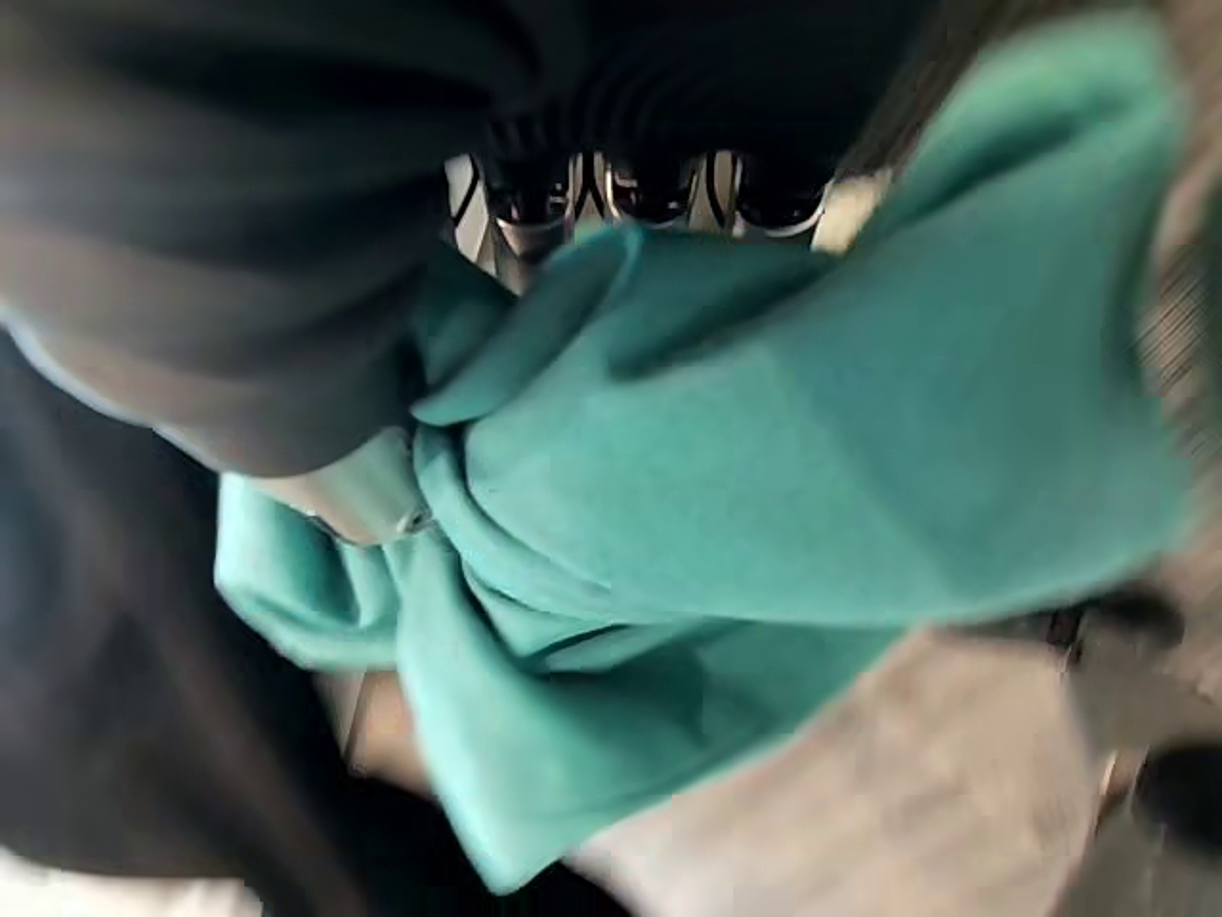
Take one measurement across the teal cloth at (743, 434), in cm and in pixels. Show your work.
Actual size ≈ 15.9 cm
Opposite edges: (300, 660), (1154, 226)
Apparent size = √((1154 − 300)² + (660 − 226)²) = 958 px
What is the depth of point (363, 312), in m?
0.07
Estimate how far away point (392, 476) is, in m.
0.09
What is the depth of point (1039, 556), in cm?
7.9
